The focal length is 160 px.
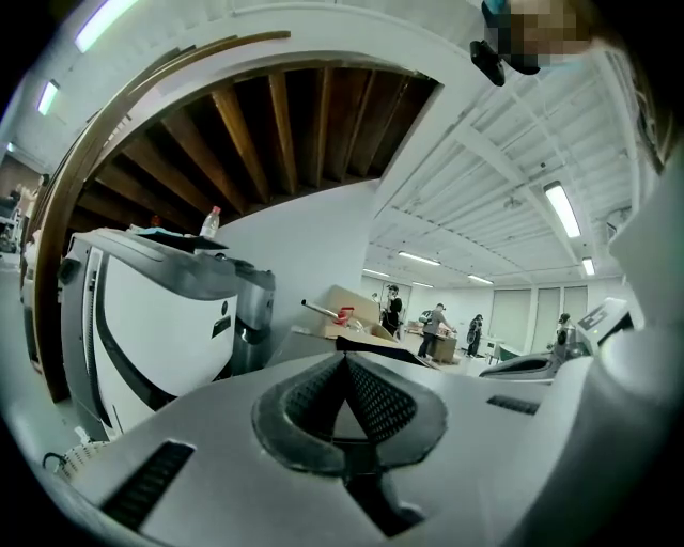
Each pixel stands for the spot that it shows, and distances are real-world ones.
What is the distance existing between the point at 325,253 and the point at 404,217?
1705 mm

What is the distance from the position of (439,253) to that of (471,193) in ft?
7.248

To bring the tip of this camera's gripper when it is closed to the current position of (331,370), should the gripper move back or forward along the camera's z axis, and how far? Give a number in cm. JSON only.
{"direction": "back", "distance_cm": 3.0}

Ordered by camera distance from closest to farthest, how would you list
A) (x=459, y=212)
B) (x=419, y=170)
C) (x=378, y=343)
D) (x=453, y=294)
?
1. (x=378, y=343)
2. (x=419, y=170)
3. (x=459, y=212)
4. (x=453, y=294)

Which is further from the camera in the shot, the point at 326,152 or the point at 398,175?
the point at 398,175

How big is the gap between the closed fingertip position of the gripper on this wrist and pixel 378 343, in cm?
74.1

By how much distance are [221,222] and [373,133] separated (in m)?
1.652

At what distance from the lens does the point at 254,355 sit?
954 mm

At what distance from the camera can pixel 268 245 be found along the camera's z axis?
4.956ft

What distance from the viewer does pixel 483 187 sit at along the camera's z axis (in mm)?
1463

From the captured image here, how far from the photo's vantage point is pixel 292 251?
1.564 metres

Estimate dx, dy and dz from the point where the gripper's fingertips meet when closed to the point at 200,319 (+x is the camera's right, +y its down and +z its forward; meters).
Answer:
(-0.403, 0.077, 0.243)

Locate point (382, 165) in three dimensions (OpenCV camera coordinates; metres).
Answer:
(0.444, -1.227, 1.603)

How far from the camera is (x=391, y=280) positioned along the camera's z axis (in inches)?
189.41

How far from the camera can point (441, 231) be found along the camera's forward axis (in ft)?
8.769

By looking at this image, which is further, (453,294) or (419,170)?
(453,294)

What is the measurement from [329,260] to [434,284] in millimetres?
4950

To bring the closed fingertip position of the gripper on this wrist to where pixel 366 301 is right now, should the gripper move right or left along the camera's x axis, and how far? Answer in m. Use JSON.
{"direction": "right", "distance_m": 0.234}

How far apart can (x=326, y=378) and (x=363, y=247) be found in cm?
172.1

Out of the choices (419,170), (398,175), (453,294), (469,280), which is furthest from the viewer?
(453,294)

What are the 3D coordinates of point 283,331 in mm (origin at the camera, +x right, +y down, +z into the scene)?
(-602, 600, 1537)

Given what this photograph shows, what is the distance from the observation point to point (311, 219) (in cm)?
160.1

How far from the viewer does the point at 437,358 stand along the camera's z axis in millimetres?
3462

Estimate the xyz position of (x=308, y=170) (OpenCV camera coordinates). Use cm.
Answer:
(-31.5, -93.8, 131.0)

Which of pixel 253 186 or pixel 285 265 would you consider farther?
pixel 285 265

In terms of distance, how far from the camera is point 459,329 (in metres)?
4.495

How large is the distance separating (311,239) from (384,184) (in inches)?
41.12
